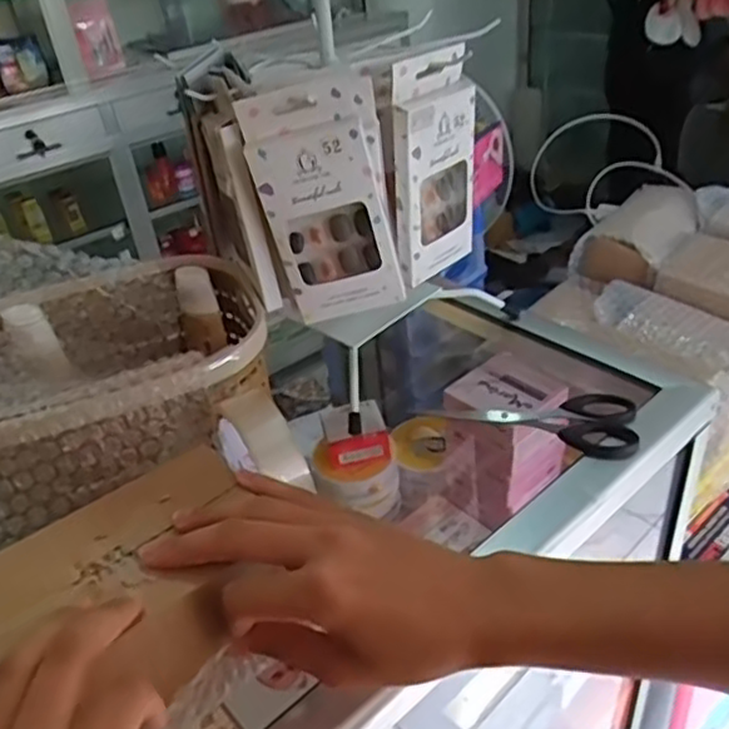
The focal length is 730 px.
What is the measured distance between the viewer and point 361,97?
1.363ft

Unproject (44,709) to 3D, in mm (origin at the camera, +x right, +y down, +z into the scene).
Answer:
(-106, 115, 241)

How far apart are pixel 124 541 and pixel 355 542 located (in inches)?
4.43

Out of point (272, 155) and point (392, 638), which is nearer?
point (392, 638)

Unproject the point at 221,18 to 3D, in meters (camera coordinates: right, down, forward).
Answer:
(-0.431, -1.040, 2.177)

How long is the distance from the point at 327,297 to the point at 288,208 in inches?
2.50

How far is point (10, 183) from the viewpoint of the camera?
1.611m

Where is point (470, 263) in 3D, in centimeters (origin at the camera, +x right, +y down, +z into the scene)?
(11.7, -11.2, 80.4)

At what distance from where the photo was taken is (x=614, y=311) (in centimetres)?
74.8

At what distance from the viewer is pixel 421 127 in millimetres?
437

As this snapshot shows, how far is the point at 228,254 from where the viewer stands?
520mm

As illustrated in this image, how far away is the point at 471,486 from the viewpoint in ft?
2.176

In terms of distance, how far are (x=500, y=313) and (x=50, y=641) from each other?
17.31 inches

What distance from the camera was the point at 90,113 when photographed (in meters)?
1.653

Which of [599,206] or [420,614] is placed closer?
[420,614]

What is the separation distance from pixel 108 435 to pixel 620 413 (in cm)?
33.1

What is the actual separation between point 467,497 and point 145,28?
6.104ft

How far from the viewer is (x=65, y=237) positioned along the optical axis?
1.751 m

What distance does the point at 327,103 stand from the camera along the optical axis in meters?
0.409

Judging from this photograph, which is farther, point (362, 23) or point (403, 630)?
point (362, 23)

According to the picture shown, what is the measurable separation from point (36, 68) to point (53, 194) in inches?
11.87

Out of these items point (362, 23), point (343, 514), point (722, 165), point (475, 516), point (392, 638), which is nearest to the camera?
point (392, 638)

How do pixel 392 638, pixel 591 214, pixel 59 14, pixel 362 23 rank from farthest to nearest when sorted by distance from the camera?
1. pixel 362 23
2. pixel 59 14
3. pixel 591 214
4. pixel 392 638
